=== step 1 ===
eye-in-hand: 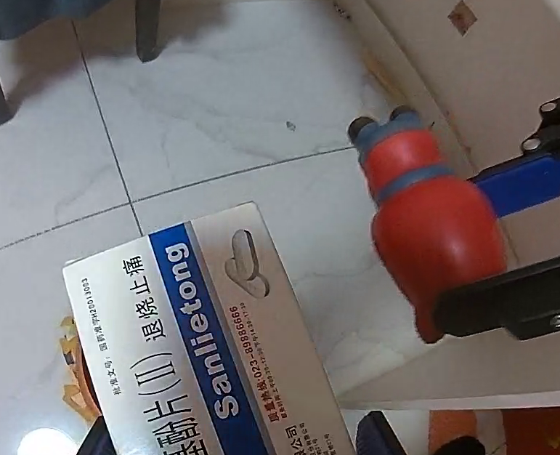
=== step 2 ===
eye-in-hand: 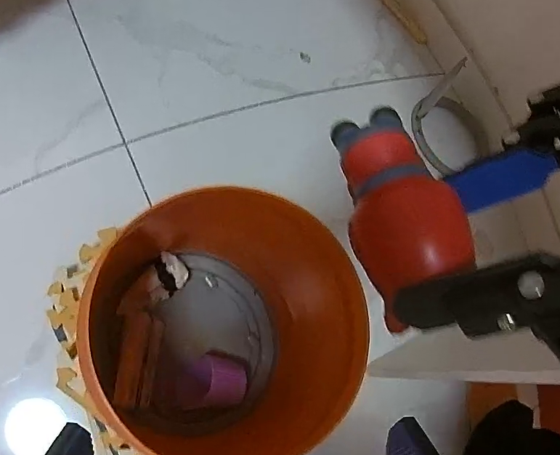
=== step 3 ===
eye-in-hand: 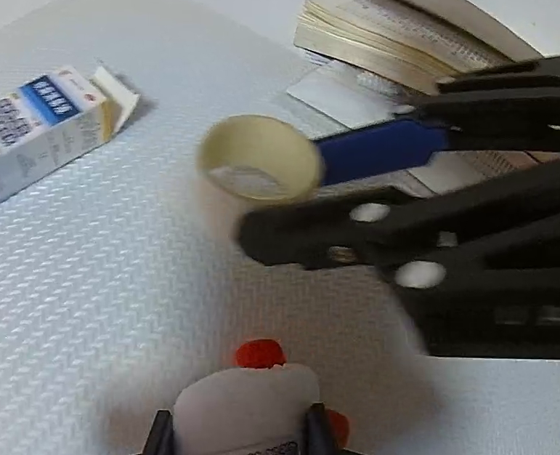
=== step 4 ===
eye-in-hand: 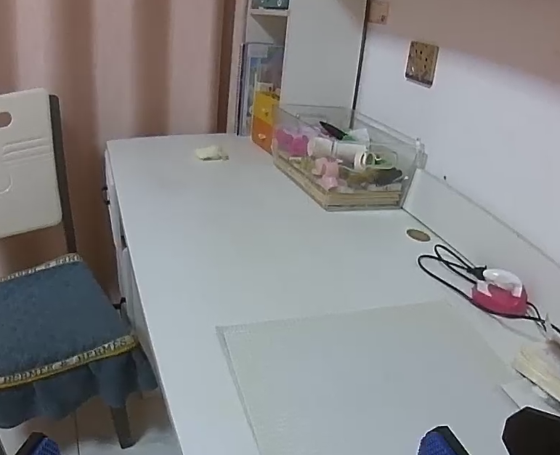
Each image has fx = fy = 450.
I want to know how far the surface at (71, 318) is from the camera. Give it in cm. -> 93.3 cm, roughly.
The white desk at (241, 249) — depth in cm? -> It's roughly 69.9 cm from the lens.
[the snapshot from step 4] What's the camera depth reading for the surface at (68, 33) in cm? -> The camera is 109.3 cm from the surface at (68, 33).
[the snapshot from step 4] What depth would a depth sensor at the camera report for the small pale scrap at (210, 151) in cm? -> 108.4 cm from the camera.
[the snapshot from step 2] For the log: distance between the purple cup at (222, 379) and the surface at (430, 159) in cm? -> ~62.2 cm
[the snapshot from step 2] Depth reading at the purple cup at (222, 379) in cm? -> Looks like 48.5 cm.
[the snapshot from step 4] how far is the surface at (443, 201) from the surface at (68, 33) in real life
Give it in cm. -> ~106.5 cm
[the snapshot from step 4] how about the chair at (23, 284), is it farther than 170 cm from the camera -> no
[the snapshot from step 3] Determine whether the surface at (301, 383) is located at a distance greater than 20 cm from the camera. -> no
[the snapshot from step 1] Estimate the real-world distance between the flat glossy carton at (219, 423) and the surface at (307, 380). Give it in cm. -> That's roughly 2.3 cm.
